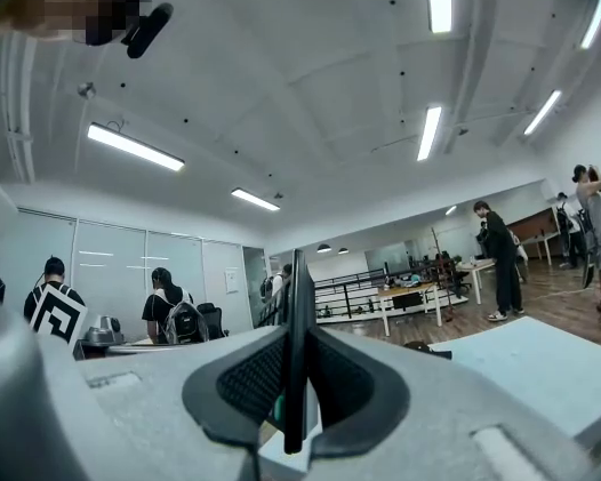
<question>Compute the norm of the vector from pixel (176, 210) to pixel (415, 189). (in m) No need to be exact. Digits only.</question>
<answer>5.1</answer>
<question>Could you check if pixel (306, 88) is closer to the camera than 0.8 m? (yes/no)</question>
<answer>No.</answer>
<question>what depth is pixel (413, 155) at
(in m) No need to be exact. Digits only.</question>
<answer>3.4</answer>
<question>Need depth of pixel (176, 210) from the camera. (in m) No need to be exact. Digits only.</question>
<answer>2.9</answer>
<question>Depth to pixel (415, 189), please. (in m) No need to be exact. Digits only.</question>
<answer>3.5</answer>
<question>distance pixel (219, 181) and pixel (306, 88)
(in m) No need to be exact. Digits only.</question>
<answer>2.5</answer>
